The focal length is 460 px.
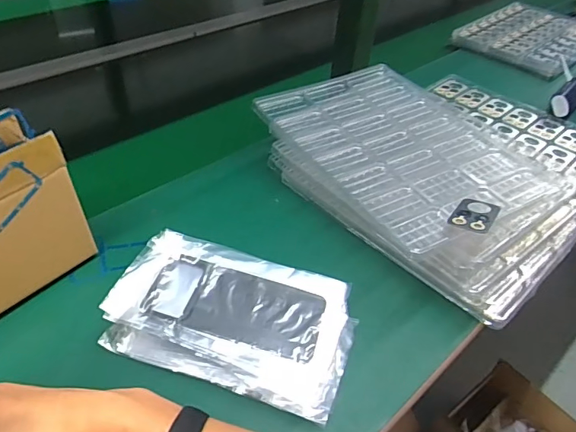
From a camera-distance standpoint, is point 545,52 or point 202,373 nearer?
point 202,373

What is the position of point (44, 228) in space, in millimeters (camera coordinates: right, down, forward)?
(-231, 12, 434)

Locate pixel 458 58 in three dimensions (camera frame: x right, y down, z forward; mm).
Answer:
(328, -302, 891)

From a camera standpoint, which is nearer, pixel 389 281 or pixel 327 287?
pixel 327 287

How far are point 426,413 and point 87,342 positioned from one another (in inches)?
30.69

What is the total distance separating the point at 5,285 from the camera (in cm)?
42.8

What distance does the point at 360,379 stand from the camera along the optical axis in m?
0.41

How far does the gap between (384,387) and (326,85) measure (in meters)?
0.42

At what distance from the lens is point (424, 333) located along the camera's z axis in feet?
1.47

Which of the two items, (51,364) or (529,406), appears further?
(529,406)

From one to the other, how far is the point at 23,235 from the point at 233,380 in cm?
23.4

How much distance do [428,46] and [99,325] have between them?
0.92m

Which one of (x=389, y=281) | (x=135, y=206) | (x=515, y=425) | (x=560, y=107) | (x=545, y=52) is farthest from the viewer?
(x=515, y=425)

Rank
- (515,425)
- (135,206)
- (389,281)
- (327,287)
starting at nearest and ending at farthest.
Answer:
(327,287) < (389,281) < (135,206) < (515,425)

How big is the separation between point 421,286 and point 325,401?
17.3cm

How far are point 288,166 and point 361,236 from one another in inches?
5.35

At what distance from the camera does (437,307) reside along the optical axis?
47.2 centimetres

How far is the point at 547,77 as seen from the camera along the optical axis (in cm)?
84.8

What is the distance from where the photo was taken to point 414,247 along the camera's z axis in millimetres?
435

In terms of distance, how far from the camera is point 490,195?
19.33 inches

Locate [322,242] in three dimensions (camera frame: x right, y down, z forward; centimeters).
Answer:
(3.9, 3.0, 52.7)

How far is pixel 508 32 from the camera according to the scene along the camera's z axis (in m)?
0.97

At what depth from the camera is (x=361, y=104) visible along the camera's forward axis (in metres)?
0.62
